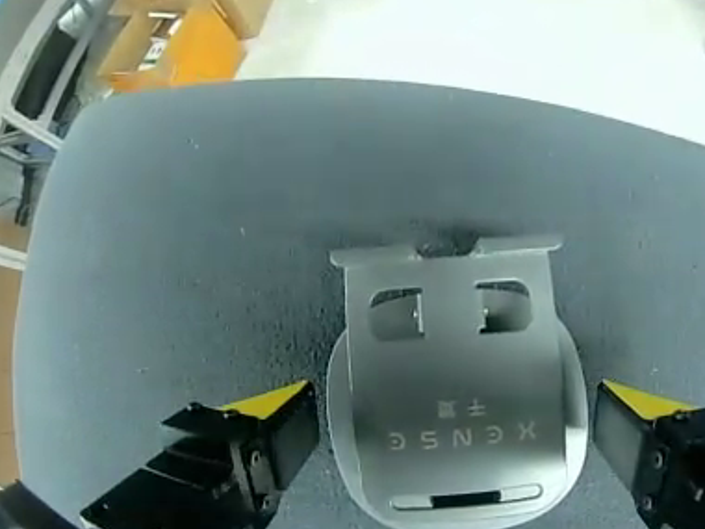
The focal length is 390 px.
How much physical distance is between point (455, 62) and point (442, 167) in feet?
3.337

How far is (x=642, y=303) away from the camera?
10.9 centimetres

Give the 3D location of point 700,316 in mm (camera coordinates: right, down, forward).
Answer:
(126, 21, 101)

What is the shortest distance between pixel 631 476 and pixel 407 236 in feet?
0.332

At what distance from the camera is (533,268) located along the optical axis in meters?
0.101

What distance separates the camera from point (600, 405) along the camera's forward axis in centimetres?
8.8

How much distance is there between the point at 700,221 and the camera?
0.106 m

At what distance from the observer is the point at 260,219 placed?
0.148m

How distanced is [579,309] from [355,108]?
114 mm

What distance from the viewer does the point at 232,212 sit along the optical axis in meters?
0.152

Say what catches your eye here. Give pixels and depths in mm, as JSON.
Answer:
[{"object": "silver metal phone stand", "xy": [448, 355], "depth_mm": 102}]

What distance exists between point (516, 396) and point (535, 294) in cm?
2.9

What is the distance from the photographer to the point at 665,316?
10.5 centimetres

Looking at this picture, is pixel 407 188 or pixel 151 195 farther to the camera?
pixel 151 195

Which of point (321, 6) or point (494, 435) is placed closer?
point (494, 435)

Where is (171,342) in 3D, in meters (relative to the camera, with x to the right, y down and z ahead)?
(-0.078, 0.032, 0.151)

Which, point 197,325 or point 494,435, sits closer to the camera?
point 494,435

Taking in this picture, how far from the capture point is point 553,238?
0.097m
